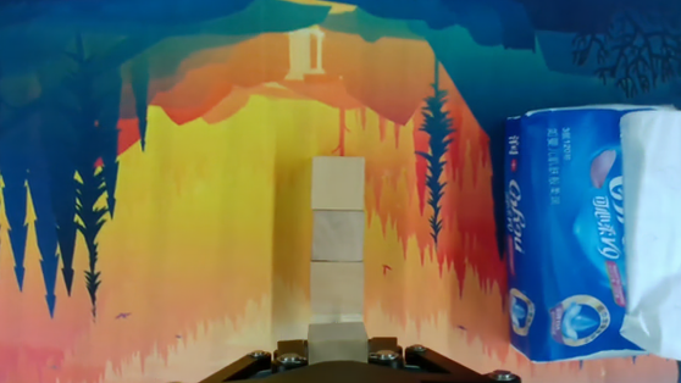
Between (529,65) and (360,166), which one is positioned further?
(529,65)

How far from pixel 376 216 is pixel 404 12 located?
0.12m

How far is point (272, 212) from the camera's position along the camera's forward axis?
330 millimetres

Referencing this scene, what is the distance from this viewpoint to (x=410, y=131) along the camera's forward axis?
0.34 meters

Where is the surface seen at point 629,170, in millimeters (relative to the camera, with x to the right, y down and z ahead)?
(154, -11, 295)

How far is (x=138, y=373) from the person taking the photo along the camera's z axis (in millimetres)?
327

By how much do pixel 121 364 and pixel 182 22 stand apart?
203mm

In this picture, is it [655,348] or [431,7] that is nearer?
[655,348]

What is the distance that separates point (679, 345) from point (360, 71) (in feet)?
0.75

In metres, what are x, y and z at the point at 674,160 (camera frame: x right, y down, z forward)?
(0.179, -0.017, 0.297)

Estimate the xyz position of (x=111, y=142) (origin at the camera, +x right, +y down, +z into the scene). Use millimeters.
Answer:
(-132, -28, 321)

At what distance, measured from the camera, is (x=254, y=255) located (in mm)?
330

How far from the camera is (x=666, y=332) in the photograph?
0.29 m

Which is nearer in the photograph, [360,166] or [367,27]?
[360,166]

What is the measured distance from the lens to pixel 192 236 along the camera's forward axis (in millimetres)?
326

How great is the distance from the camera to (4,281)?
319 millimetres

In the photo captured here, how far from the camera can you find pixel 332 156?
0.33m

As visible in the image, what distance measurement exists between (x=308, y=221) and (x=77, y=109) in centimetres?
14.7

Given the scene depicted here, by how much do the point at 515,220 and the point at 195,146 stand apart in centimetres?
19.1

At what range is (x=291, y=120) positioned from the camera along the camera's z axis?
329 mm

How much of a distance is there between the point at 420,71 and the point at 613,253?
149mm
